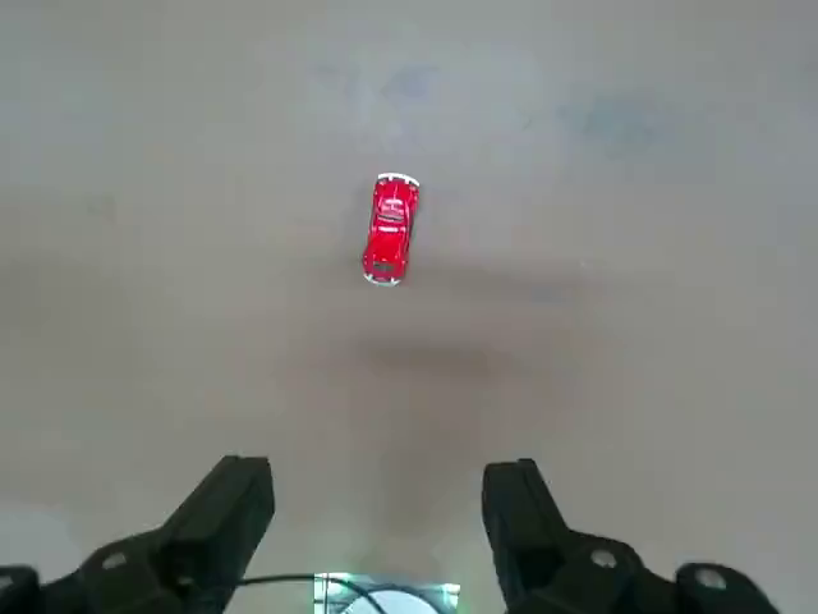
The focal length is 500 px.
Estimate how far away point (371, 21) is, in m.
0.472
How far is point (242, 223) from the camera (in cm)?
53.1
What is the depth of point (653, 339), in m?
0.548
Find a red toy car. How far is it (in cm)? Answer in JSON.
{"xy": [396, 195], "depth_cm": 48.6}
